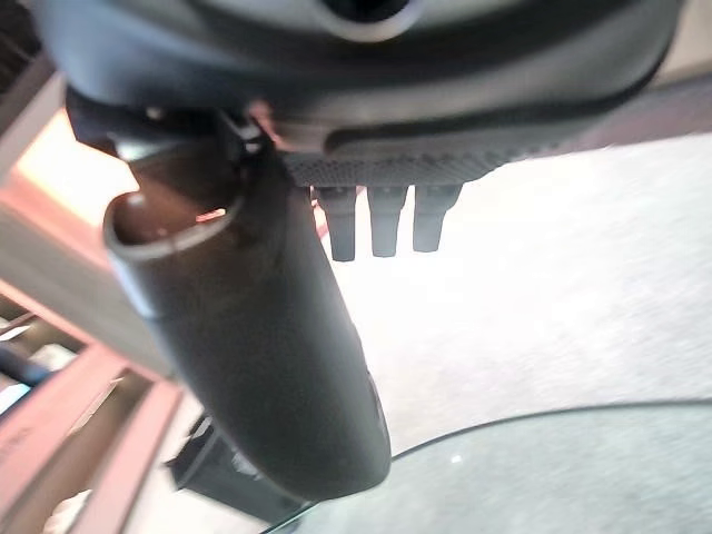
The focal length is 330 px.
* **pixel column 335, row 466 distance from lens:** 3.4 inches
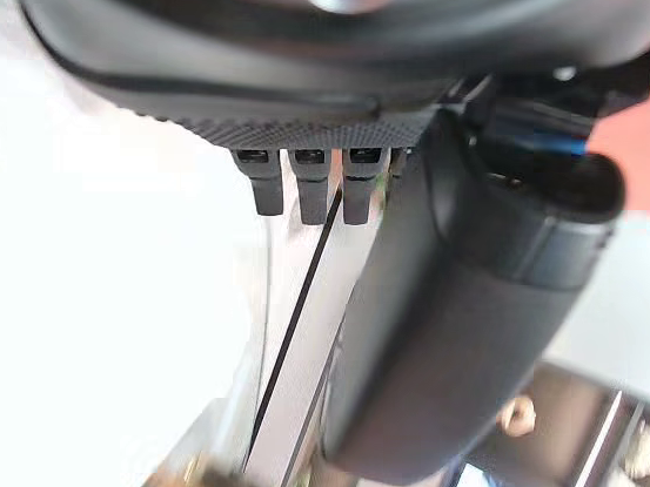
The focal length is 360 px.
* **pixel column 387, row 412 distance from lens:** 2.9 inches
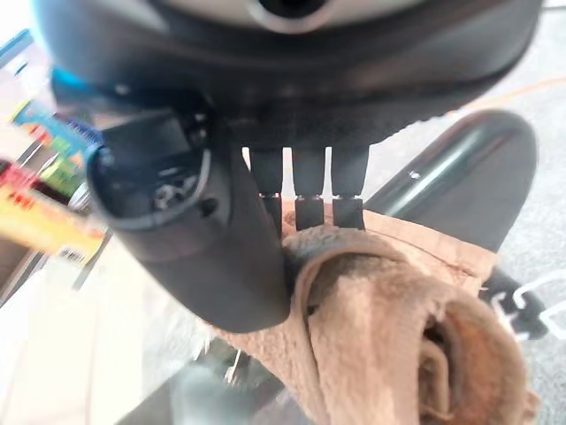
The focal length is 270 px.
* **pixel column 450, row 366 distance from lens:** 2.8 inches
